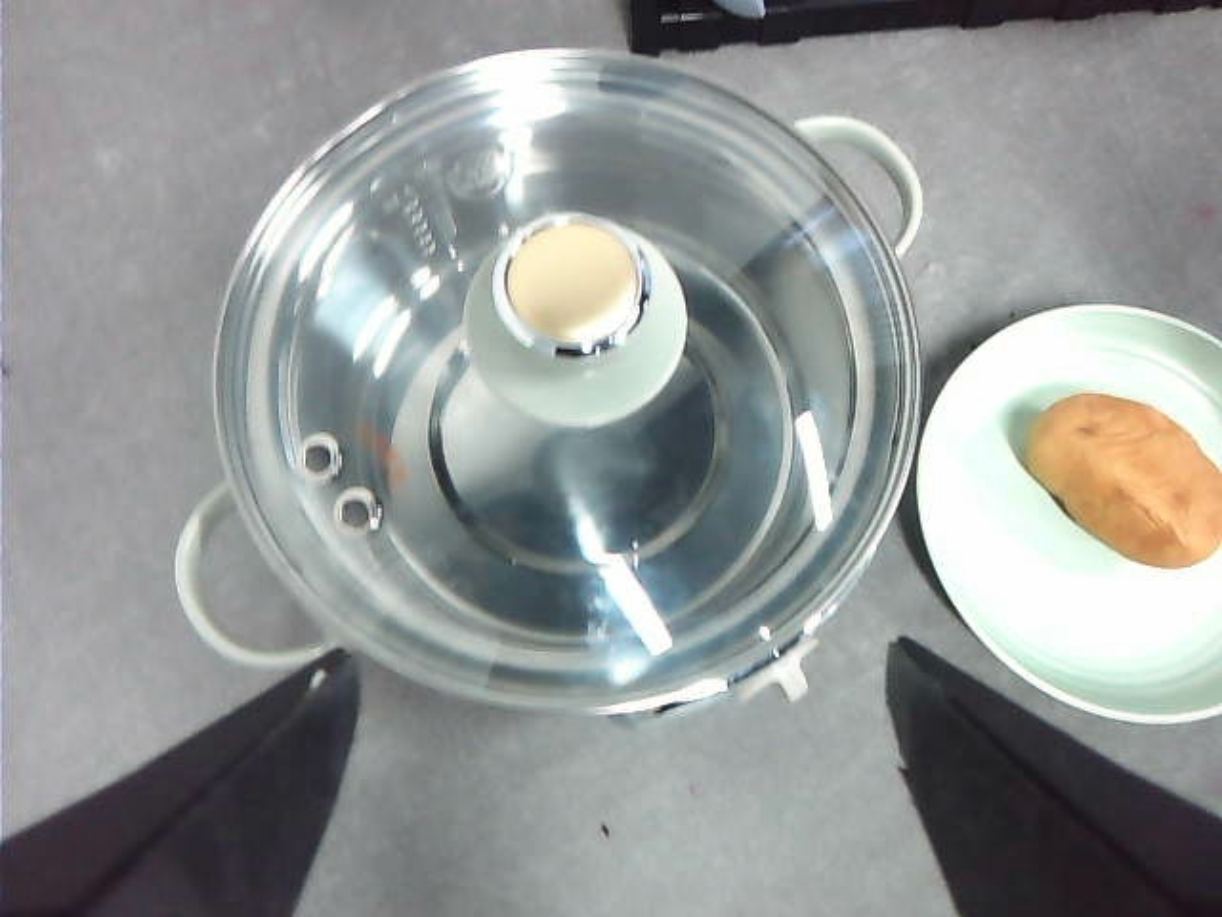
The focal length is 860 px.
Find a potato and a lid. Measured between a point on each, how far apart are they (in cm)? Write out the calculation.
Potato: at (1121, 467), depth ≈ 39.9 cm
Lid: at (562, 549), depth ≈ 39.6 cm
Difference across the image ≈ 25.9 cm
Depth difference = 39.9 − 39.6 = 0.3 cm
Straight-line distance = √(difference across the image² + depth difference²) = √(25.9² + 0.3²) = 25.9 cm
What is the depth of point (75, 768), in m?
0.40
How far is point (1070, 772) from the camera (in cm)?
8.9
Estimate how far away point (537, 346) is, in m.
0.25
